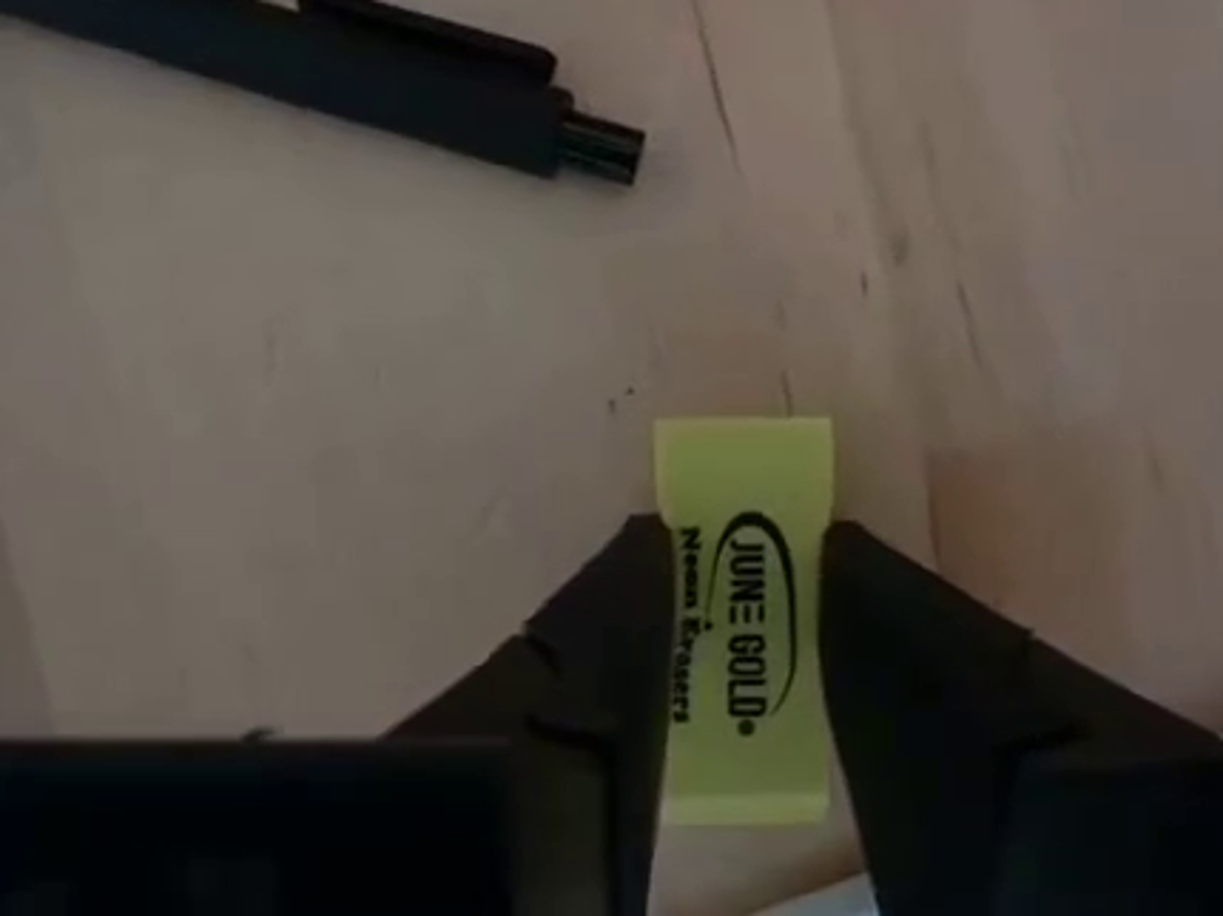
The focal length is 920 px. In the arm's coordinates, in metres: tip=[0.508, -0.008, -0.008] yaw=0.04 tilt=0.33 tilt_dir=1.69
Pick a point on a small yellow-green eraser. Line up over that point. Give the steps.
Small yellow-green eraser: at (743, 465)
Spot straight below the gripper: (762, 572)
Error right in the image: about -0.002 m
Error up in the image: about 0.013 m
Image right, in the arm's axes = (cos(yaw), sin(yaw)) = (cos(0.04), sin(0.04)) = (0.999, 0.040)
Image up, in the arm's axes = (-sin(yaw), cos(yaw)) = (-0.040, 0.999)
Move = error right * image right + error up * image up = -0.002 * (0.999, 0.040) + 0.013 * (-0.040, 0.999) = (-0.003, 0.013) m
Target = tip + move = (0.508, -0.008) + (-0.003, 0.013) = (0.505, 0.005) m
Length of the move = sqrt((-0.003)^2 + 0.013^2) = 0.013 m
Lined up before moving (within 0.02 m)? 0.013 < 0.02, so yes
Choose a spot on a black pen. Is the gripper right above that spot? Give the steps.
Black pen: at (365, 61)
Spot straight below the gripper: (762, 572)
Error right in the image: about -0.041 m
Error up in the image: about 0.055 m
Image right, in the arm's axes = (cos(yaw), sin(yaw)) = (cos(0.04), sin(0.04)) = (0.999, 0.040)
Image up, in the arm's axes = (-sin(yaw), cos(yaw)) = (-0.040, 0.999)
Move = error right * image right + error up * image up = -0.041 * (0.999, 0.040) + 0.055 * (-0.040, 0.999) = (-0.043, 0.053) m
Target = tip + move = (0.508, -0.008) + (-0.043, 0.053) = (0.465, 0.045) m
Length of the move = sqrt((-0.043)^2 + 0.053^2) = 0.068 m
Lined up (within 0.02 m)? 0.068 >= 0.02, so no
